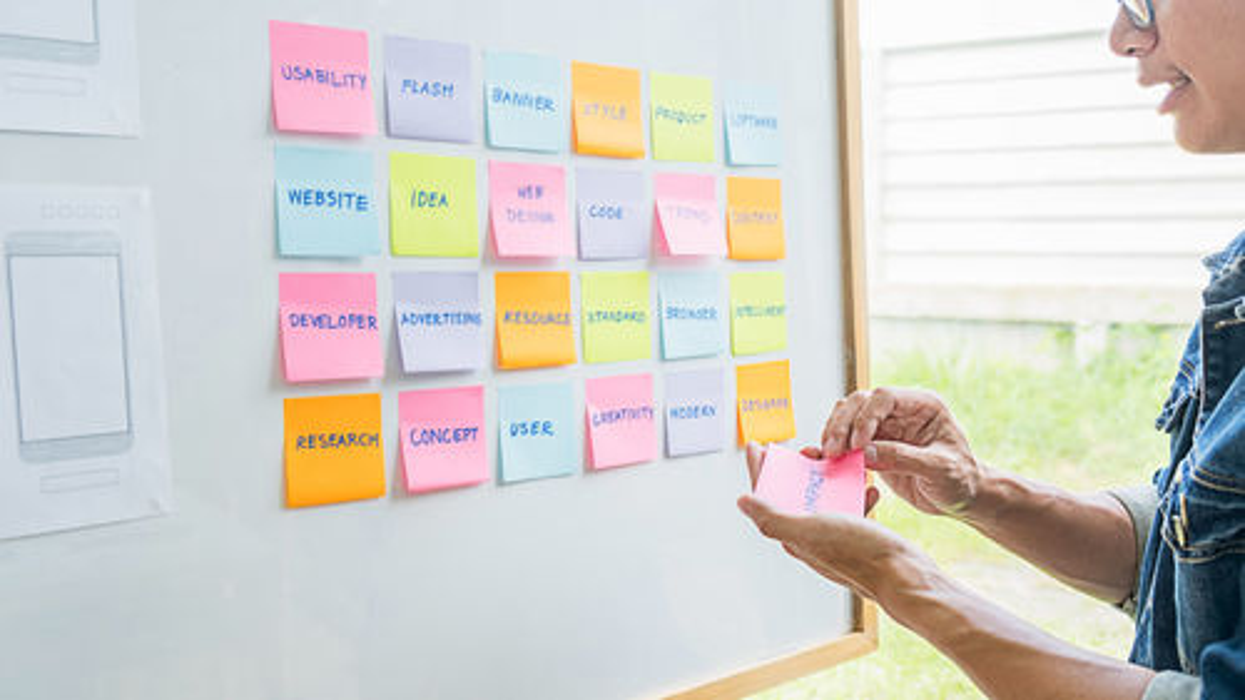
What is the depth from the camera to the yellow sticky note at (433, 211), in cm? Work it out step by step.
Edges: (433, 154), (433, 257)
Actual size across the view ≈ 8.6 cm
Apparent size = 257 − 154 = 103 px
Focal length ≈ 930 px
Distance = focal length × actual size / apparent size = 930 × 8.6 / 103 = 77.7 cm
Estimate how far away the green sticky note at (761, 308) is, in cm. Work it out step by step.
Edges: (757, 271), (757, 354)
Actual size across the view ≈ 9.0 cm
Apparent size = 354 − 271 = 83 px
Distance = focal length × actual size / apparent size = 930 × 9.0 / 83 = 100.8 cm
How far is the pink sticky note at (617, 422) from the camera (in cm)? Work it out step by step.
Edges: (621, 374), (621, 467)
Actual size across the view ≈ 9.0 cm
Apparent size = 467 − 374 = 93 px
Distance = focal length × actual size / apparent size = 930 × 9.0 / 93 = 90.0 cm
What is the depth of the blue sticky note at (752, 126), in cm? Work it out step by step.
Edges: (752, 85), (752, 166)
Actual size across the view ≈ 8.7 cm
Apparent size = 166 − 85 = 81 px
Distance = focal length × actual size / apparent size = 930 × 8.7 / 81 = 99.9 cm
